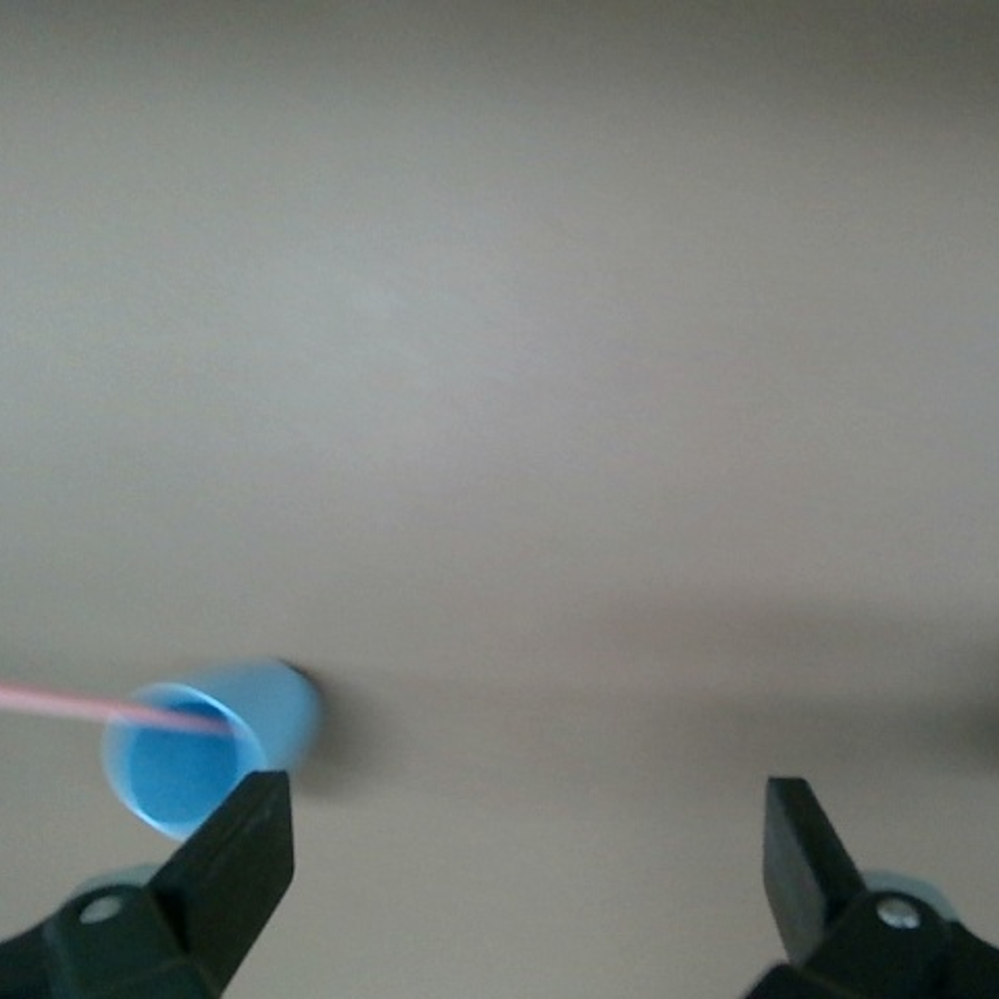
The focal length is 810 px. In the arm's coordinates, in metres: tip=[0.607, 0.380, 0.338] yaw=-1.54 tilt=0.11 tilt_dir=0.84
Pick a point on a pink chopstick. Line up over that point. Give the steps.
Pink chopstick: at (152, 716)
Spot straight below the gripper: (613, 577)
Error right in the picture ~ -0.240 m
Error up in the picture ~ -0.061 m
Picture right, in the arm's axes = (cos(yaw), sin(yaw)) = (cos(-1.54), sin(-1.54)) = (0.031, -1.000)
Picture up, in the arm's axes = (-sin(yaw), cos(yaw)) = (1.000, 0.031)
Move = error right * picture right + error up * picture up = -0.240 * (0.031, -1.000) + (-0.061) * (1.000, 0.031) = (-0.068, 0.238) m
New position = tip + move = (0.607, 0.380) + (-0.068, 0.238) = (0.539, 0.618) m
Length of the move = sqrt((-0.068)**2 + 0.238**2) = 0.248 m
Lined up before moving (within 0.02 m)? 0.248 >= 0.02, so no
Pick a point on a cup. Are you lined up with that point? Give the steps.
Cup: at (171, 775)
Spot straight below the gripper: (613, 577)
Error right in the picture ~ -0.255 m
Error up in the picture ~ -0.107 m
Picture right, in the arm's axes = (cos(yaw), sin(yaw)) = (cos(-1.54), sin(-1.54)) = (0.031, -1.000)
Picture up, in the arm's axes = (-sin(yaw), cos(yaw)) = (1.000, 0.031)
Move = error right * picture right + error up * picture up = -0.255 * (0.031, -1.000) + (-0.107) * (1.000, 0.031) = (-0.115, 0.252) m
New position = tip + move = (0.607, 0.380) + (-0.115, 0.252) = (0.492, 0.632) m
Length of the move = sqrt((-0.115)**2 + 0.252**2) = 0.277 m
Lined up (within 0.02 m)? 0.277 >= 0.02, so no
